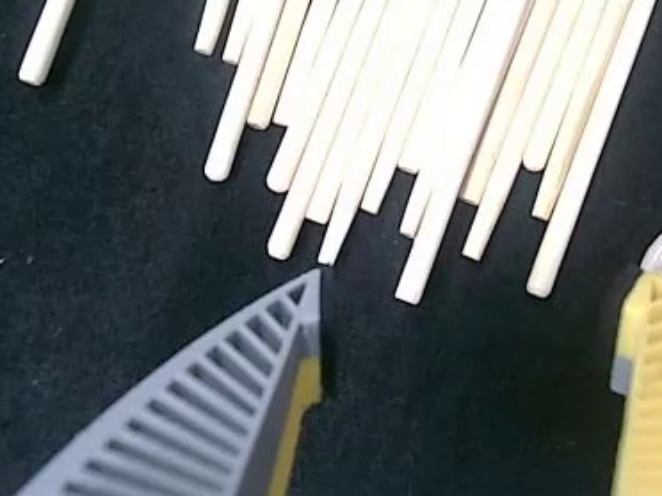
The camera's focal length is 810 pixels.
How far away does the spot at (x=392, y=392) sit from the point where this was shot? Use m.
0.187
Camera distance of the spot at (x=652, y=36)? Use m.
0.190
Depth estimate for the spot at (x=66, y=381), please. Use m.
0.189
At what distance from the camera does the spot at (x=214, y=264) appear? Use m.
0.190
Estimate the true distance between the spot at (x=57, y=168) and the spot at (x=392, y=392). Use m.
0.094
